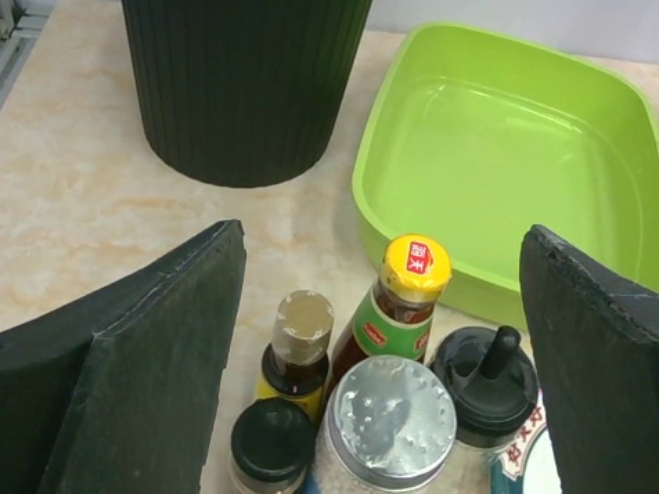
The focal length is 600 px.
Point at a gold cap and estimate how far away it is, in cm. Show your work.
Location: (303, 321)
Edges: (296, 362), (309, 290)
Size in the image = √((309 - 296)² + (362 - 290)²) = 73 px
Real size ≈ 3.5 cm
Distance = focal length × real size / size in the image = 600 × 3.5 / 73 = 28.8 cm
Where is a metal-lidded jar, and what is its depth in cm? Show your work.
Location: (389, 421)
Edges: (324, 417), (448, 449)
Size in the image = √((448 - 324)² + (449 - 417)²) = 128 px
Real size ≈ 5.6 cm
Distance = focal length × real size / size in the image = 600 × 5.6 / 128 = 26.2 cm
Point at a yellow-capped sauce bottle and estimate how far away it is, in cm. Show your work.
Location: (389, 327)
Edges: (361, 302), (428, 338)
Size in the image = √((428 - 361)² + (338 - 302)²) = 76 px
Real size ≈ 3.8 cm
Distance = focal length × real size / size in the image = 600 × 3.8 / 76 = 30.0 cm
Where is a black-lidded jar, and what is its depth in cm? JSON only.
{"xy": [482, 368], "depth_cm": 32.8}
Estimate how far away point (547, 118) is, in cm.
71.2
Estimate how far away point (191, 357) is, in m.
0.11
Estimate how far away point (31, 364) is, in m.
0.06
